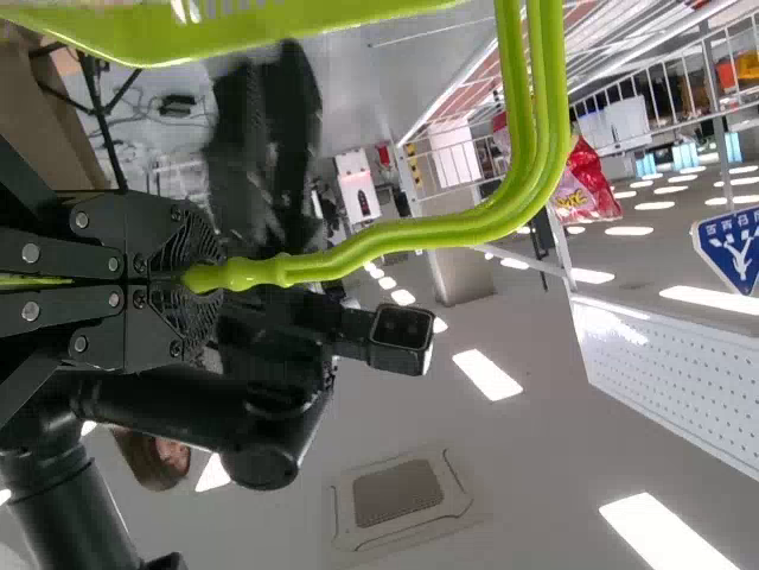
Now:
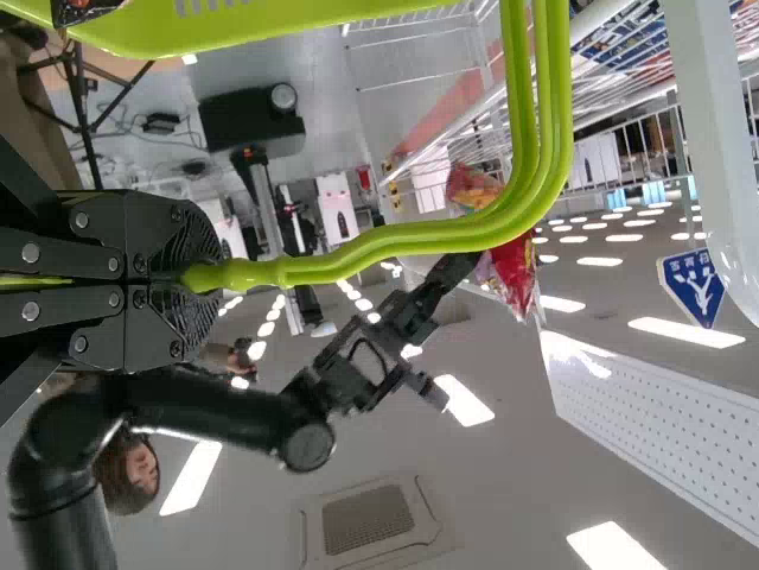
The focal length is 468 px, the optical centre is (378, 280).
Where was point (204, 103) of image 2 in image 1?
[218, 83]
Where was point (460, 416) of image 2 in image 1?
[487, 390]
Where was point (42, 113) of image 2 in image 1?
[56, 96]
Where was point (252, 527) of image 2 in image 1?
[284, 502]
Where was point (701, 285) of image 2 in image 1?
[739, 249]
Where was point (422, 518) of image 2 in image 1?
[452, 491]
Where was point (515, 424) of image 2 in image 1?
[546, 397]
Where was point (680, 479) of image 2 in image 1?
[727, 445]
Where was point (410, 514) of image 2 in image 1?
[440, 487]
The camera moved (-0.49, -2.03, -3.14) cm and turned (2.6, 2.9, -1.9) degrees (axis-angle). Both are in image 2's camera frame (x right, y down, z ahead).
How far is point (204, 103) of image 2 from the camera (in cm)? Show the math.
In image 1: (218, 83)
Lens distortion: small
With the camera's turn undone = (218, 83) rotated by (-2.6, -2.9, 1.9) degrees = (201, 99)
Shift in y = 99 - 103 = -4 px, too small to triangulate
Depth by eye ≈ 277.7 cm
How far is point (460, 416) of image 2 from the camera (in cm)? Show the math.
In image 1: (487, 390)
Lens distortion: small
With the camera's turn undone = (487, 390) rotated by (-2.6, -2.9, 1.9) degrees = (459, 415)
Shift in x = 459 - 460 = -1 px, too small to triangulate
Depth by eye ≈ 391.5 cm
